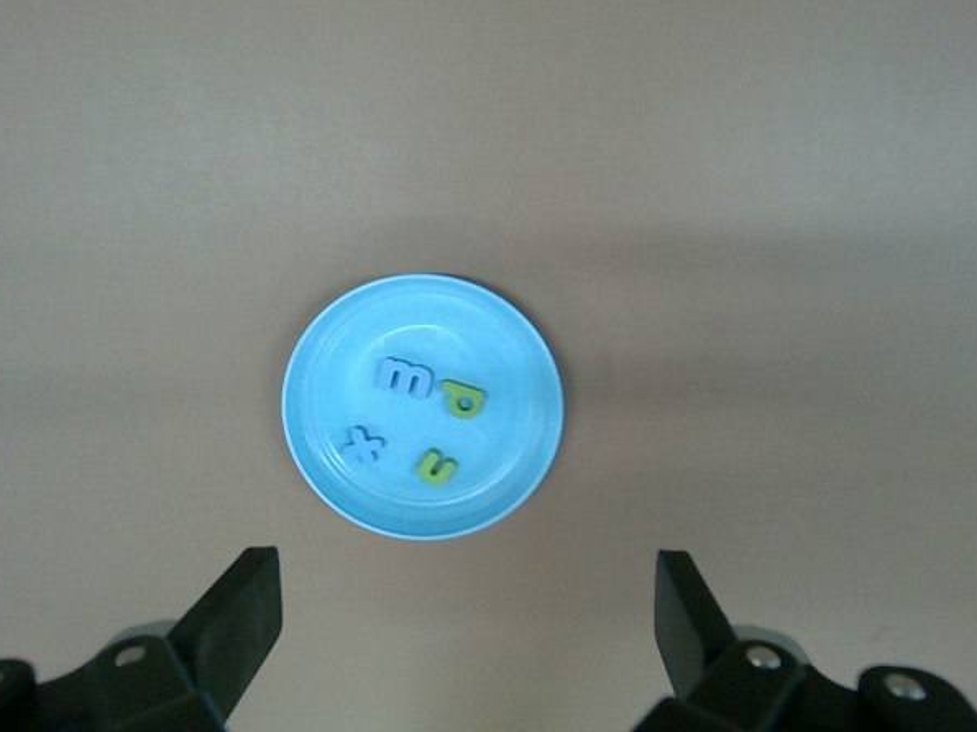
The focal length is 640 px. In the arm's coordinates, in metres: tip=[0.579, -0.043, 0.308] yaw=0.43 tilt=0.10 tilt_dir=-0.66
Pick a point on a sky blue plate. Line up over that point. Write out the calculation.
Sky blue plate: at (509, 363)
Going straight down, the gripper lands at: (473, 354)
Error right in the image ~ 0.028 m
Error up in the image ~ -0.007 m
Image right, in the arm's axes = (cos(yaw), sin(yaw)) = (cos(0.43), sin(0.43)) = (0.909, 0.417)
Image up, in the arm's axes = (-sin(yaw), cos(yaw)) = (-0.417, 0.909)
Move = error right * image right + error up * image up = 0.028 * (0.909, 0.417) + (-0.007) * (-0.417, 0.909) = (0.028, 0.005) m
Target = tip + move = (0.579, -0.043) + (0.028, 0.005) = (0.607, -0.038) m
Distance to move = sqrt(0.028**2 + 0.005**2) = 0.028 m
Lined up before the move (within 0.02 m)? 0.028 >= 0.02, so no
